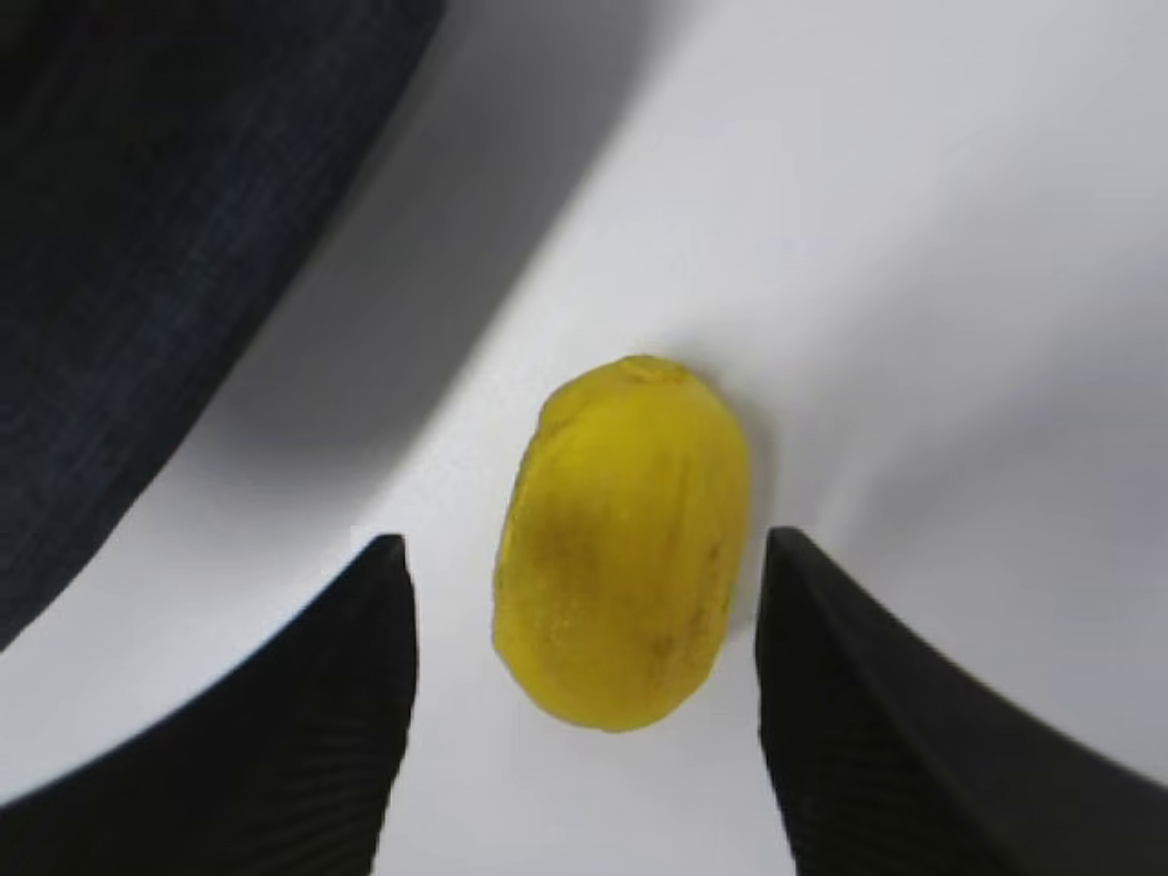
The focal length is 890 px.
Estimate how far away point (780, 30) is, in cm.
18.8
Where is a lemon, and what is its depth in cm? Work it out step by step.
Position in the image: (621, 537)
Edges: (585, 727), (663, 358)
Apparent size = sqrt((663 - 585)^2 + (727 - 358)^2) = 377 px
Real size: about 6.8 cm
Distance = focal length * real size / apparent size = 890 * 6.8 / 377 = 16.1 cm
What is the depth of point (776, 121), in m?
0.19
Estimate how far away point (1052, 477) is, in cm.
17.7
